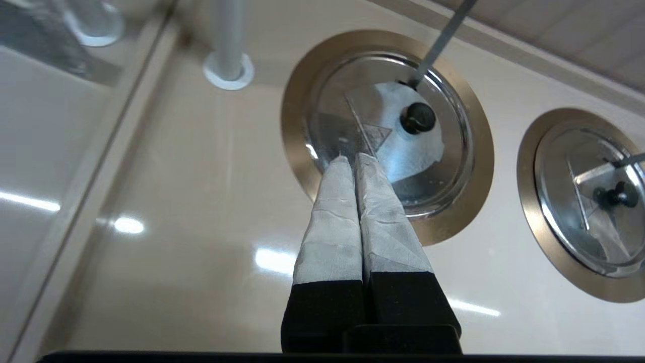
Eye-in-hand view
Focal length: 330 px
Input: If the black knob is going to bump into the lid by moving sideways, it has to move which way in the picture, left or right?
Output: right
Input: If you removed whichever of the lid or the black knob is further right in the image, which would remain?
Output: the black knob
